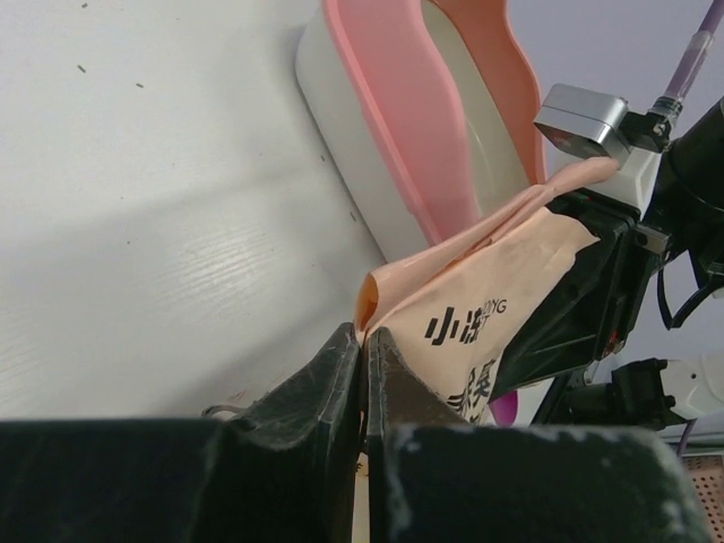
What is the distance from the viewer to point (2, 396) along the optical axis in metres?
0.255

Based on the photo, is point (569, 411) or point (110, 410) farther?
point (569, 411)

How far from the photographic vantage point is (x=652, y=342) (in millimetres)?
879

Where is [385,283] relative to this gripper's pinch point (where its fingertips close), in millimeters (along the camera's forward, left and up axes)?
(-8, -5, 15)

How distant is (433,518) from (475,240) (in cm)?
14.4

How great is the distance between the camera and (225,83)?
426mm

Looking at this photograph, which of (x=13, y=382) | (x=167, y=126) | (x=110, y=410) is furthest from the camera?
(x=167, y=126)

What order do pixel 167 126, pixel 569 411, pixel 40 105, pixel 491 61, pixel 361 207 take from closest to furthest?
pixel 40 105, pixel 167 126, pixel 361 207, pixel 491 61, pixel 569 411

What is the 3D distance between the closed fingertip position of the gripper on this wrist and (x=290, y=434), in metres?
0.082

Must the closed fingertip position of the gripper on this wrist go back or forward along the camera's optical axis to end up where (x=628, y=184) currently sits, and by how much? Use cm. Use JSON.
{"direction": "forward", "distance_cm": 9.3}

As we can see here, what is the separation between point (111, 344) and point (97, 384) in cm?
2.4

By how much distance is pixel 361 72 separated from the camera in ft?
1.372

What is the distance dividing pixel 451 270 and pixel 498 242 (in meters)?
0.026

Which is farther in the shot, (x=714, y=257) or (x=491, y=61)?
(x=491, y=61)

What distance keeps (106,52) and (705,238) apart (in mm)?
425

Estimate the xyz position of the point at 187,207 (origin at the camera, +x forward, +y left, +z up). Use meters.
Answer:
(0.362, 0.126, 0.046)

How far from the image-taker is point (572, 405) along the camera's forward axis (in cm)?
66.7

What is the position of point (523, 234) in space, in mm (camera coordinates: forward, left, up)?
(183, -61, 14)

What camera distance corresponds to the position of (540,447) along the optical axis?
0.104 feet

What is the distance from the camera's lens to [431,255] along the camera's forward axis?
15.4 centimetres

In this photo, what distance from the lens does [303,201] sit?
44.7cm

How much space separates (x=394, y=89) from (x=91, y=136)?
23.0 centimetres

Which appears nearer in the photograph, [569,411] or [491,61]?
[491,61]

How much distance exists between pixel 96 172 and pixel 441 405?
1.040 feet

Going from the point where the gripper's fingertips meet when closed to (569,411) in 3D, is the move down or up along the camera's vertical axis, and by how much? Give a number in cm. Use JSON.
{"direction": "down", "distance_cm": 17.6}

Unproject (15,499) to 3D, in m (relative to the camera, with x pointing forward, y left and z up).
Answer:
(0.031, 0.022, -0.014)

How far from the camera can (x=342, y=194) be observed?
1.597 feet
